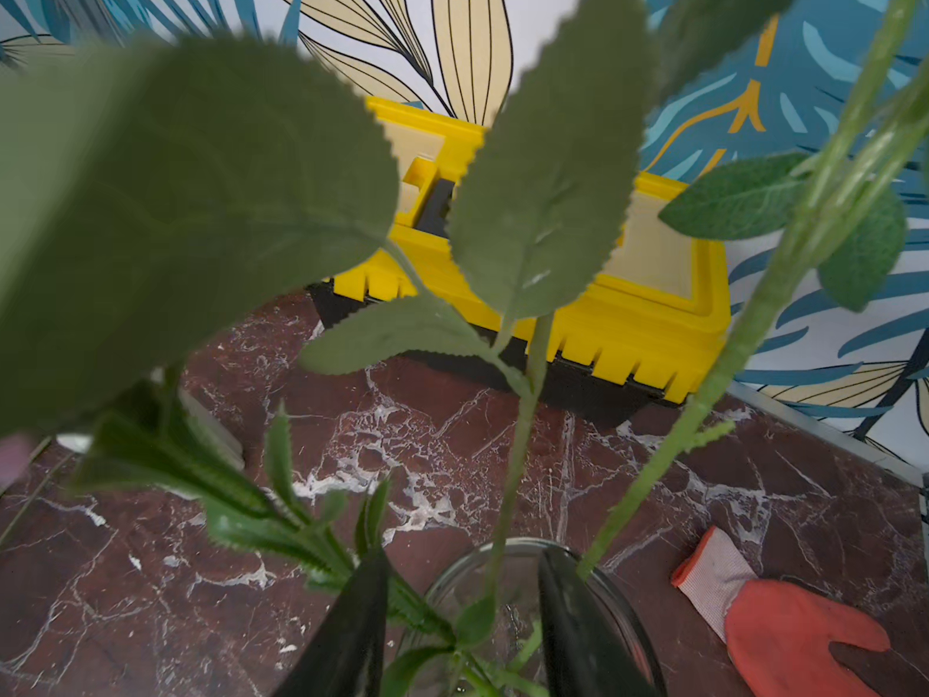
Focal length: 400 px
If the camera image were accidentally flipped horizontally twice, which side of the gripper would the orange glove located at (794, 628) be on, left or right?
a: left
b: right
b: right
Scanning sideways across the image, starting from which edge, right or left, would the yellow toolbox located at (640, 333) turn up later?
a: left
b: right
a: left
